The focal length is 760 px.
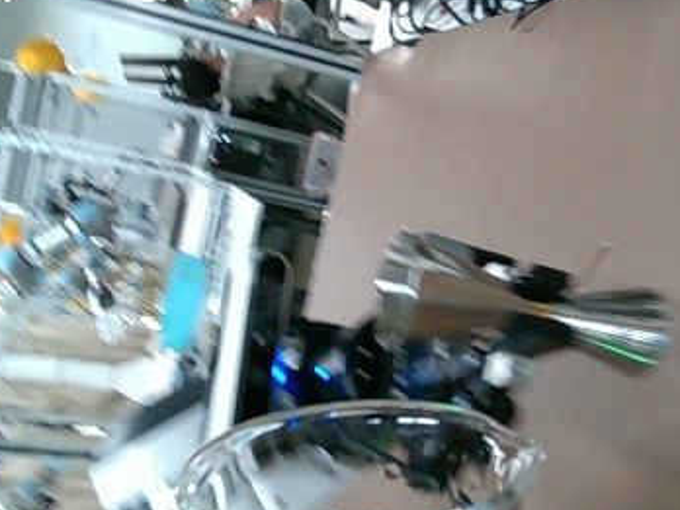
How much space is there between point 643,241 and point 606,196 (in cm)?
6.8

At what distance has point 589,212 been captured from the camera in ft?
2.05

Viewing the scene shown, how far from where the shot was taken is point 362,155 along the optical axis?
4.337ft

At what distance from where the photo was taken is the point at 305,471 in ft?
0.45

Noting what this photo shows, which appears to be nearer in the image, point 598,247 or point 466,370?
point 466,370

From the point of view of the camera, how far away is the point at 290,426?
0.14 m

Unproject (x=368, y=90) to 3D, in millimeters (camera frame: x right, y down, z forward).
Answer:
(54, -295, 1367)

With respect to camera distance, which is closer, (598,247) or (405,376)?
(405,376)

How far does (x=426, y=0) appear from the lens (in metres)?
1.10

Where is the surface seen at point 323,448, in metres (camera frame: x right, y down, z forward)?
(-0.003, 0.035, 0.140)

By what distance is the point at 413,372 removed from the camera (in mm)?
338

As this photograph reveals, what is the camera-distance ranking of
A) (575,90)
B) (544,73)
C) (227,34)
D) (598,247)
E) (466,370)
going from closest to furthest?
(466,370)
(598,247)
(575,90)
(544,73)
(227,34)

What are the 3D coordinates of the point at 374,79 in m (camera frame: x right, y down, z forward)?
(0.063, -0.310, 1.339)

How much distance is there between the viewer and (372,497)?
13.4cm

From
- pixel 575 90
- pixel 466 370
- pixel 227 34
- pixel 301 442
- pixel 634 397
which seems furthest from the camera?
pixel 227 34

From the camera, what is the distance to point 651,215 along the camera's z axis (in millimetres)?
543

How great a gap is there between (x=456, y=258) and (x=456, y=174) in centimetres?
59.7

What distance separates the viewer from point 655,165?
1.796 ft

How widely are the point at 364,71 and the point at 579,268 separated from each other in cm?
88.3

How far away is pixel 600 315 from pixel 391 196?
2.658 feet

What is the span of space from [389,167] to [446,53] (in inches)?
8.23

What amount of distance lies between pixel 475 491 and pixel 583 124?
58.6 centimetres

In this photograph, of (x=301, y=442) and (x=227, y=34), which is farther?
(x=227, y=34)
